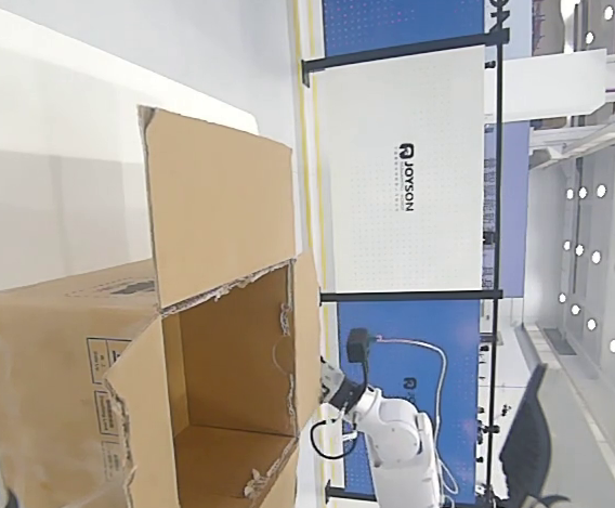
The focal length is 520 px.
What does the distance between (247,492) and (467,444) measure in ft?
10.616

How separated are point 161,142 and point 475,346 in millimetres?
3250

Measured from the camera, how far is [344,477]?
3.665m

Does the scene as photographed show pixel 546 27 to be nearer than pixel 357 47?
No

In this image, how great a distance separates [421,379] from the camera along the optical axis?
3.393 meters

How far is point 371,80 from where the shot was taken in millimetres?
3320

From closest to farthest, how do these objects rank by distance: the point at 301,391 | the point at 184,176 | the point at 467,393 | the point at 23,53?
the point at 184,176 < the point at 23,53 < the point at 301,391 < the point at 467,393

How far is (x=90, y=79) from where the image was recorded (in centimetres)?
51.7

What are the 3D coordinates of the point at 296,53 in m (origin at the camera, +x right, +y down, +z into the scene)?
(-0.072, -1.188, 3.353)

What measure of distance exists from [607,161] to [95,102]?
7919 millimetres

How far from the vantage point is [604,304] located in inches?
282.28

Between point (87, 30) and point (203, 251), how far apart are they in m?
1.421

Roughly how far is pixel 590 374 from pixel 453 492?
468.2cm

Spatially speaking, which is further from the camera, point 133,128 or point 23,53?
point 133,128

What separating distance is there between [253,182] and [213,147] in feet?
0.254

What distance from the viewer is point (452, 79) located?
3.173 m

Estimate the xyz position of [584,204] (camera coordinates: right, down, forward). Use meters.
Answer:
(3.706, -0.660, 7.245)

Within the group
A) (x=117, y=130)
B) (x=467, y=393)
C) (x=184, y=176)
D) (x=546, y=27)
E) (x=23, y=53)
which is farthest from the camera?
(x=546, y=27)

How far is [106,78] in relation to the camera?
539 mm

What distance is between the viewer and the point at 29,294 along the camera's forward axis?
0.378 m

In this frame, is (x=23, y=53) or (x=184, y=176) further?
(x=23, y=53)

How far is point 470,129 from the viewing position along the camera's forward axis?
124.28 inches

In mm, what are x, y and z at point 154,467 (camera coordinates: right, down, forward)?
(-97, 134, 308)
